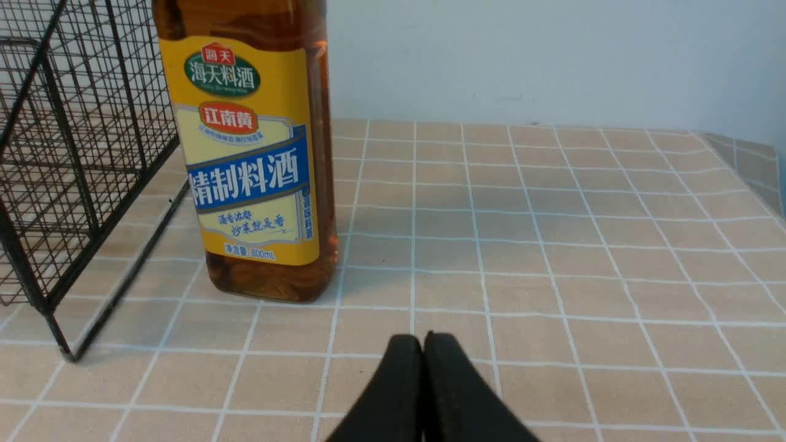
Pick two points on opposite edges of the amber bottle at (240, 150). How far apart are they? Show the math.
Actual size ≈ 7.5 cm
Edge pixels: (184, 153), (331, 146)
Size in the image = √((331 - 184)² + (153 - 146)²) = 147 px
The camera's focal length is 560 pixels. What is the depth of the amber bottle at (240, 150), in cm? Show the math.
Depth = focal length × actual size / size in the image = 560 × 7.5 / 147 = 28.6 cm
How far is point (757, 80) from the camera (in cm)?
54.4
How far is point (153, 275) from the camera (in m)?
0.371
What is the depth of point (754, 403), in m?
0.303
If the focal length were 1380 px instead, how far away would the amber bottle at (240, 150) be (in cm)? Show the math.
Depth = focal length × actual size / size in the image = 1380 × 7.5 / 147 = 70.4 cm
